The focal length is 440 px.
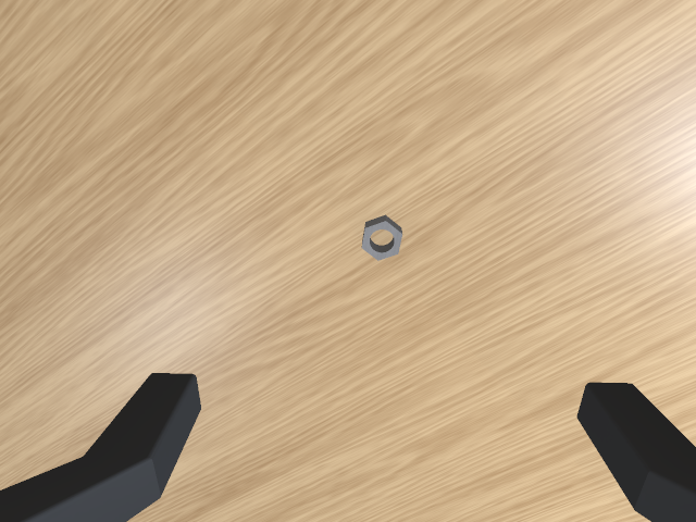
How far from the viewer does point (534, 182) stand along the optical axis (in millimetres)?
182

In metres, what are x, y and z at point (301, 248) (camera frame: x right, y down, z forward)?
(-0.021, -0.006, 0.200)

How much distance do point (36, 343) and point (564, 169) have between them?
10.58 inches

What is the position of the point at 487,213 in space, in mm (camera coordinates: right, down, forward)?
(60, -20, 189)

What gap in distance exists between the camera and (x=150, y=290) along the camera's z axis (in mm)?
214

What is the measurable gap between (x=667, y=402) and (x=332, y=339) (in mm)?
173

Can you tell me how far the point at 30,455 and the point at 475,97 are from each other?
0.31m

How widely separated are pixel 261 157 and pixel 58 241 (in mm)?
107

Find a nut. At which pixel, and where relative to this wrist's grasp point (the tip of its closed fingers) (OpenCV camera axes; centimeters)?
(384, 248), offset (0.7, -3.5, 9.9)

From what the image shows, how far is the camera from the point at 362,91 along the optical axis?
17.2 centimetres

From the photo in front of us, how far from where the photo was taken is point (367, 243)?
0.19 metres

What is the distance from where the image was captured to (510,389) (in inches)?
8.89

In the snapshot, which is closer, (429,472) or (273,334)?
(273,334)

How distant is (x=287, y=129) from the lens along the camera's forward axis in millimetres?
179

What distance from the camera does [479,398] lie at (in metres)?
0.23

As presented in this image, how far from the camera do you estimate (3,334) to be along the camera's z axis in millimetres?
229

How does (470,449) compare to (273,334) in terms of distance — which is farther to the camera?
(470,449)
